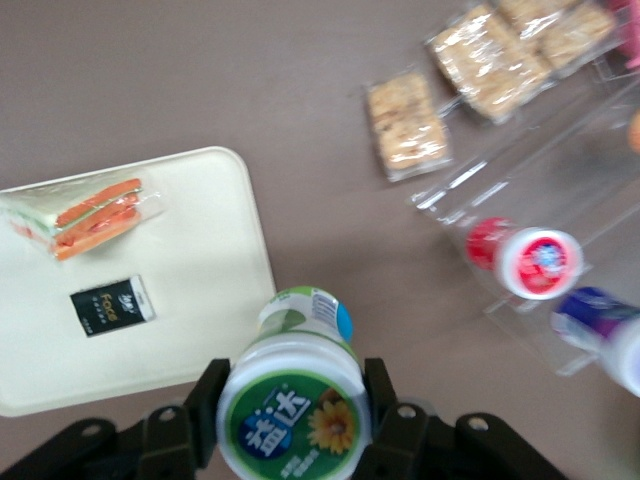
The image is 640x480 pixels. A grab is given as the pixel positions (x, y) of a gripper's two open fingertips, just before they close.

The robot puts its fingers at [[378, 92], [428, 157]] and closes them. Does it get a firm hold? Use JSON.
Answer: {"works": false, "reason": "finger_hits_object"}

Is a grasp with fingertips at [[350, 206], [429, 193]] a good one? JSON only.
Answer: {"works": false, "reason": "misses"}

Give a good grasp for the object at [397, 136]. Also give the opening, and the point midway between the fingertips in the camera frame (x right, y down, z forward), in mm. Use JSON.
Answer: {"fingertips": [[364, 135], [444, 115]], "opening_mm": 87, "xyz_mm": [84, -121, 404]}

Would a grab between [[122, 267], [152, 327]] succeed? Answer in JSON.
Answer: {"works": true}

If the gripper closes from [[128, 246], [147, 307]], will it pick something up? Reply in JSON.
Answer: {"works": false, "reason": "finger_hits_object"}

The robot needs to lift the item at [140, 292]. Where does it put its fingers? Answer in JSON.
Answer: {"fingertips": [[105, 273], [127, 331]]}

